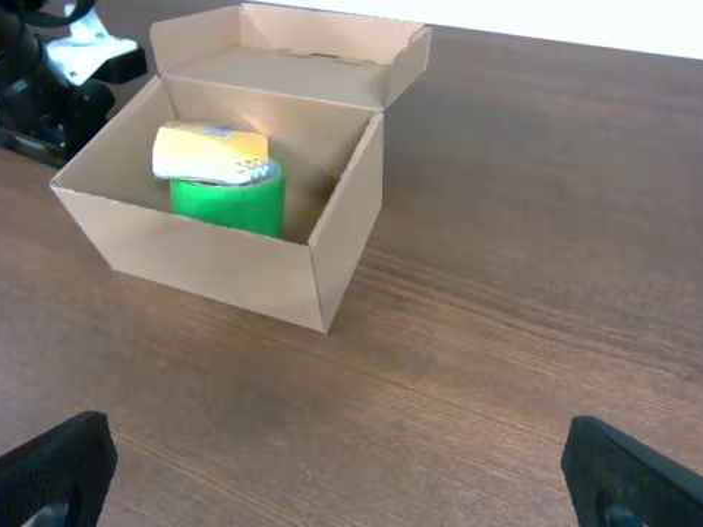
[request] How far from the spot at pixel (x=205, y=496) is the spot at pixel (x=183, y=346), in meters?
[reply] 0.108 meters
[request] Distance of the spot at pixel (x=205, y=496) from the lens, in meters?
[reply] 0.283 meters
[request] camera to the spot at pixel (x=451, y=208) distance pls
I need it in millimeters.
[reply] 418 millimeters
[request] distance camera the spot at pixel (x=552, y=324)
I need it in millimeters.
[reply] 346 millimeters
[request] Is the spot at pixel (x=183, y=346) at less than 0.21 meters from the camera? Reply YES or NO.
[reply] NO
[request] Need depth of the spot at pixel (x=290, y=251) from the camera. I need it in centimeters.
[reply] 28.0 centimeters
